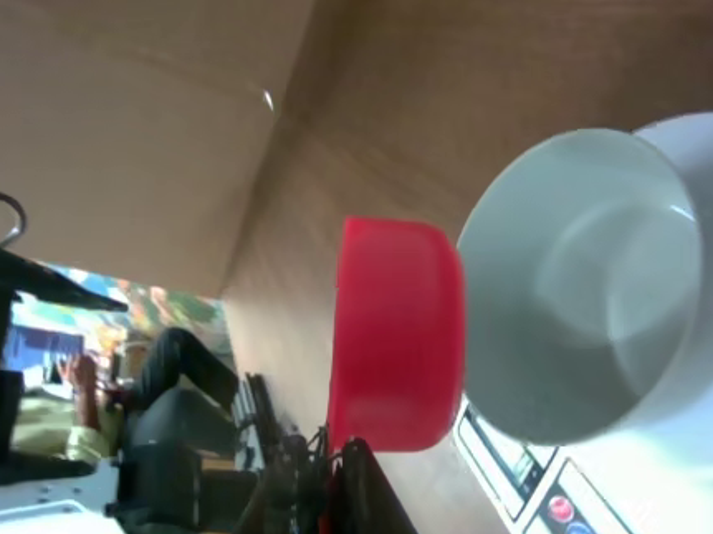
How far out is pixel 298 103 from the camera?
854mm

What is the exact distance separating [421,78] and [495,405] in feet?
1.22

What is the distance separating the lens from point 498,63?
16.04 inches

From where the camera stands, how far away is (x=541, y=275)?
0.26 metres

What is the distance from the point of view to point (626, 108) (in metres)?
0.30

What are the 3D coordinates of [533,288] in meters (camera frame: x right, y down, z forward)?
(0.084, 0.010, 0.259)

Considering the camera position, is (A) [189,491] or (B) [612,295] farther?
(A) [189,491]

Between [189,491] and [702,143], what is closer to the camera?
[702,143]

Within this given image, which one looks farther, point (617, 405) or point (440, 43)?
point (440, 43)

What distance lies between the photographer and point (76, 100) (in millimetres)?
830

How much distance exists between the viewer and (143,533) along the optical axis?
48.0 cm

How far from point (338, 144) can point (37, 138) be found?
519 millimetres

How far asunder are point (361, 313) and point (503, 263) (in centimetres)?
16.7

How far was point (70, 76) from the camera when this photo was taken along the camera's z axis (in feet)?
2.67

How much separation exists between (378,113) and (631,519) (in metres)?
0.46

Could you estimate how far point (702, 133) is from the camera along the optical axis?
0.695 ft

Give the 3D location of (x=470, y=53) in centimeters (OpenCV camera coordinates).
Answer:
(9.3, -17.5, 44.3)
